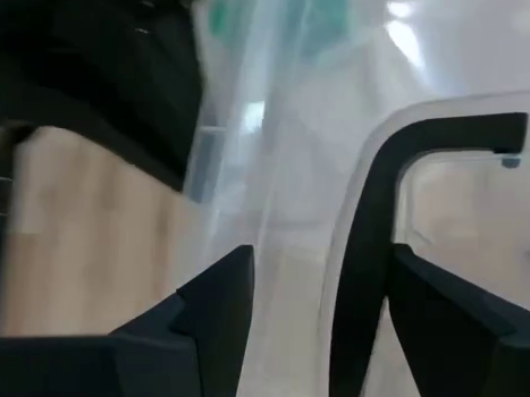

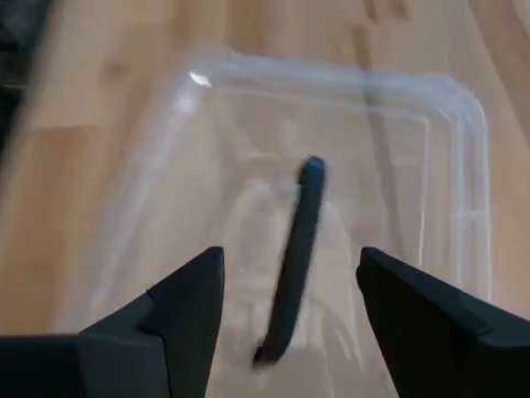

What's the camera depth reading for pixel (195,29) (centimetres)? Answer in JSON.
{"answer_cm": 26.9}
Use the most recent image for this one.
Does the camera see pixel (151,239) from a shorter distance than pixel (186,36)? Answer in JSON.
{"answer": true}
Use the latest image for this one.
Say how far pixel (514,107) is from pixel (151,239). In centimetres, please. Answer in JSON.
{"answer_cm": 22.9}
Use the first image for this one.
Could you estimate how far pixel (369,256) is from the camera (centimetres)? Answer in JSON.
{"answer_cm": 9.1}
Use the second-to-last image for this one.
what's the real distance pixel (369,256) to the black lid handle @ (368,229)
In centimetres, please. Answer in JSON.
{"answer_cm": 0.7}
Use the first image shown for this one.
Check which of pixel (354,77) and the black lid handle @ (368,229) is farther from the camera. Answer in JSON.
{"answer": "pixel (354,77)"}
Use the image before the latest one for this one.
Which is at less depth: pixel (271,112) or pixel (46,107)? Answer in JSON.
{"answer": "pixel (46,107)"}
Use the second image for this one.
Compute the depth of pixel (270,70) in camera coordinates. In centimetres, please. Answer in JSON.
{"answer_cm": 24.6}
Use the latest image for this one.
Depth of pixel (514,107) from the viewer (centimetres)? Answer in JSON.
{"answer_cm": 21.8}
